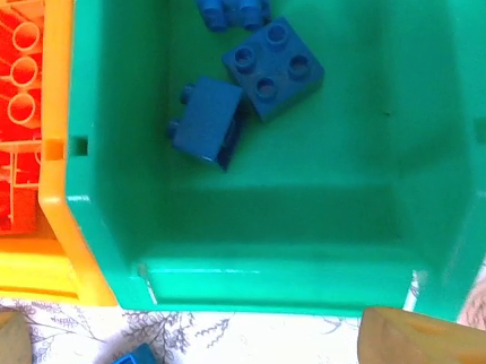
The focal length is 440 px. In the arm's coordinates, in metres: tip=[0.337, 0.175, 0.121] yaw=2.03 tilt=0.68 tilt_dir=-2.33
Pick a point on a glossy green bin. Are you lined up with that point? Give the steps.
Glossy green bin: pixel (457, 118)
Spot straight below the gripper: (243, 297)
Offset right in the image ≈ 0.065 m
Offset up in the image ≈ 0.049 m
Image right, in the arm's axes = (cos(yaw), sin(yaw)) = (cos(2.03), sin(2.03)) = (-0.443, 0.896)
Image up, in the arm's axes = (-sin(yaw), cos(yaw)) = (-0.896, -0.443)
Move = offset right × image right + offset up × image up = 0.065 × (-0.443, 0.896) + 0.049 × (-0.896, -0.443) = (-0.073, 0.037) m
Goal = tip + move = (0.337, 0.175) + (-0.073, 0.037) = (0.264, 0.212) m
Distance to move = √((-0.073)² + 0.037²) = 0.082 m
Lined up (within 0.02 m)? 0.082 ≥ 0.02, so no
